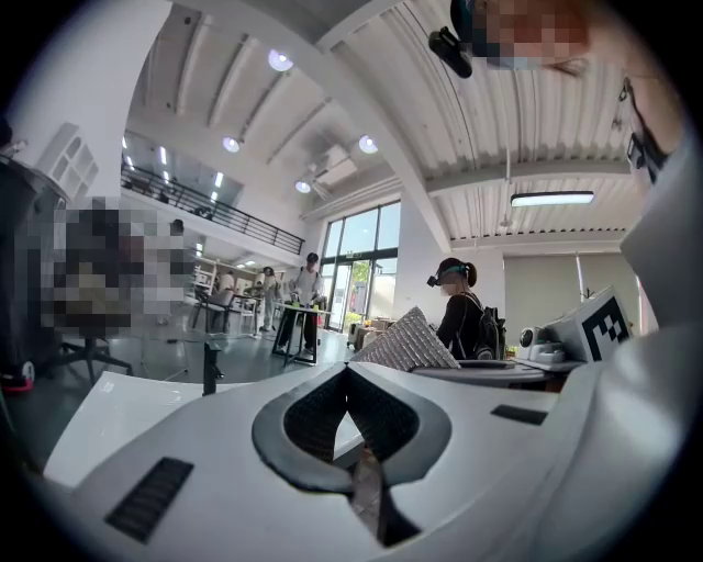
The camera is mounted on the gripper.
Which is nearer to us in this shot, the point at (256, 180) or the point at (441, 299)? the point at (441, 299)
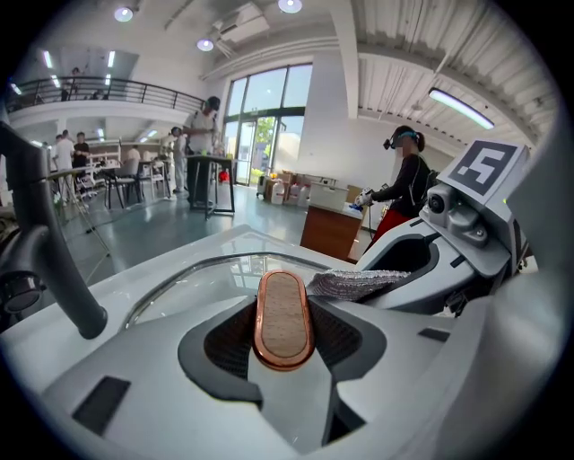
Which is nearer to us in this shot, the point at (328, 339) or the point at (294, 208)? the point at (328, 339)
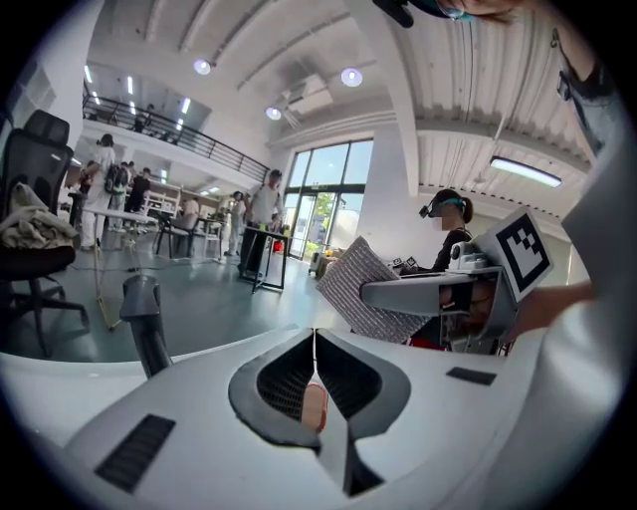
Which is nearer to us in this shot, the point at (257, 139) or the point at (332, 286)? the point at (332, 286)
